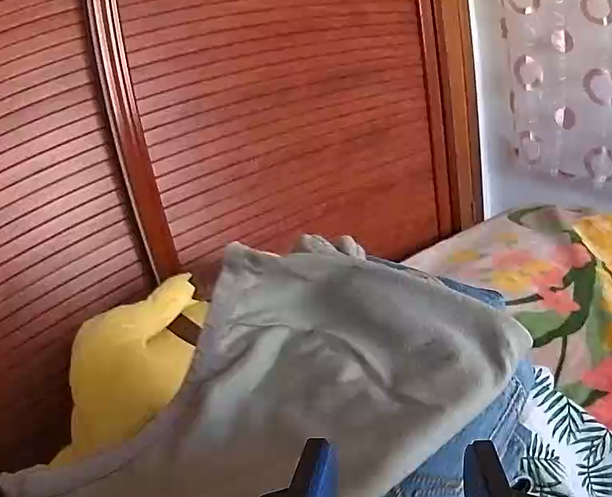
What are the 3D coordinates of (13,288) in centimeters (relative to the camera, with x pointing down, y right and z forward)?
(3.8, -44.3, 66.2)

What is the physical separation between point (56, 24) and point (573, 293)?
0.924 meters

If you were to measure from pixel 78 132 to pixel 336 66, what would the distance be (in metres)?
0.486

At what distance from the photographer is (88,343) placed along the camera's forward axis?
539mm

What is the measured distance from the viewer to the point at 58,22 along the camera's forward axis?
0.623 metres

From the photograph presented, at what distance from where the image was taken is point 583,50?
4.997 ft

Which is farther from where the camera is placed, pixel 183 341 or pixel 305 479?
pixel 183 341

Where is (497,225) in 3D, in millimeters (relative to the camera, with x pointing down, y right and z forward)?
(-58, 408, 1024)

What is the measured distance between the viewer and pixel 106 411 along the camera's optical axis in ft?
1.627

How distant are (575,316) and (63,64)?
0.876 metres

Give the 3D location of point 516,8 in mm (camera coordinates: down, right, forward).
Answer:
(-977, 756, 1675)

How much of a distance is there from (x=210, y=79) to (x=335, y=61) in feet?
0.861

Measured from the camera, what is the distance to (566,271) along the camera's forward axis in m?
0.805

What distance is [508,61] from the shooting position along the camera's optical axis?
1.802m

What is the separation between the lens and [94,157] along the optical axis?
2.325 feet

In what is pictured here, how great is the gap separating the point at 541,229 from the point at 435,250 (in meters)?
0.236

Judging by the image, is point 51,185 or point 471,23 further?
point 471,23

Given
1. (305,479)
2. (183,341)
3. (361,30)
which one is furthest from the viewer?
(361,30)

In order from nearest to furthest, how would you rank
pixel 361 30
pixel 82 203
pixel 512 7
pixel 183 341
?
pixel 183 341 → pixel 82 203 → pixel 361 30 → pixel 512 7

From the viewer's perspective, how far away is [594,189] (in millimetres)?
1666

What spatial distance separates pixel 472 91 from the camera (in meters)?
1.985

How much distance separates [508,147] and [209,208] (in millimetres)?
1529

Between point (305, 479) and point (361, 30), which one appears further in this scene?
point (361, 30)
